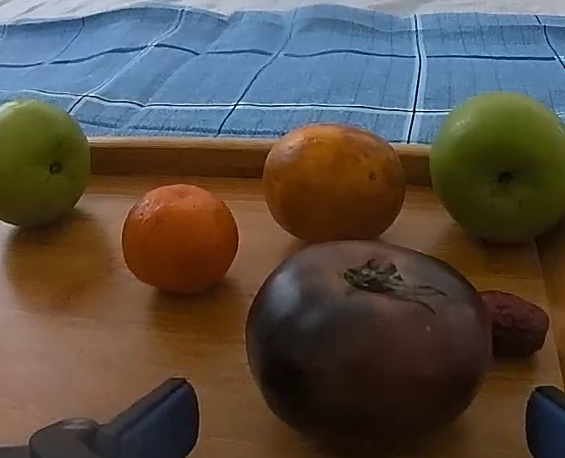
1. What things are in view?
Two green fruits, two orange fruits, a dark tomato, a wrinkled dark red date, a wooden tray, a blue checked cloth and gripper fingertips.
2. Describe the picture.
A gripper's fingertips reach toward a wooden tray holding several round fruits, a dark tomato and a wrinkled date, with a blue checked cloth behind.
3. Does the light-brown wooden tray at (54, 342) lie farther from the camera than the date at (516, 323)? Reply YES or NO.
YES
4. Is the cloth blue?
Yes, it's blue.
5. At what distance from the camera does the dark purple tomato at (369, 346) appear?
Estimated at 14.1 cm.
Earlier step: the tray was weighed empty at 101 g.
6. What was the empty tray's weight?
101 g
